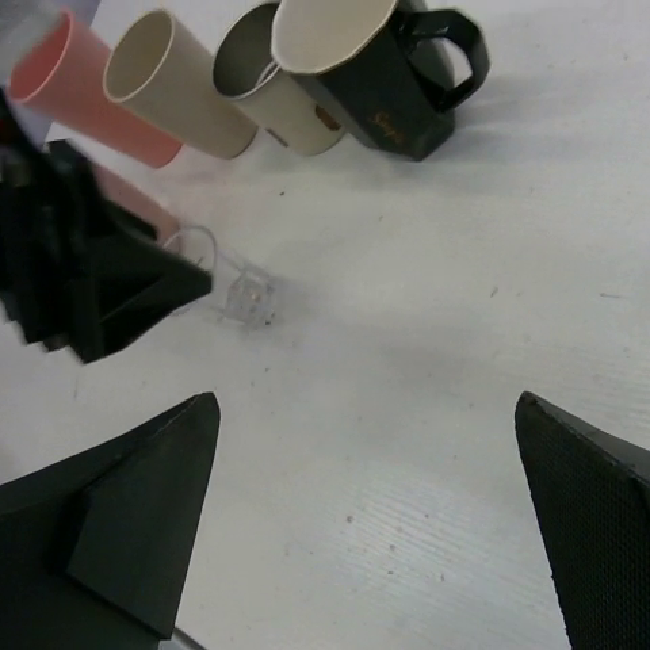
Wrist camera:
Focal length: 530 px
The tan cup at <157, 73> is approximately 0.06 metres in width.
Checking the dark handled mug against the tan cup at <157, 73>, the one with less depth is the dark handled mug.
